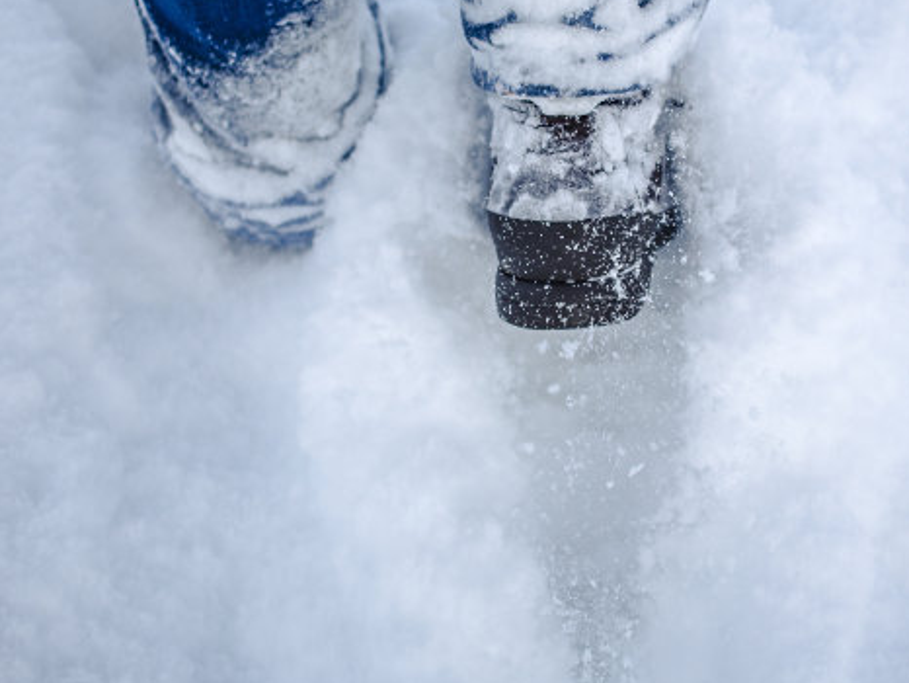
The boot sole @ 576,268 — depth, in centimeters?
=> 66.9
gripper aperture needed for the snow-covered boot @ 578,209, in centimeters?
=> 9.9
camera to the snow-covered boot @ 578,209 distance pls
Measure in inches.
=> 25.9
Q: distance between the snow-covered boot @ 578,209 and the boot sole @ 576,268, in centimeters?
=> 3.3
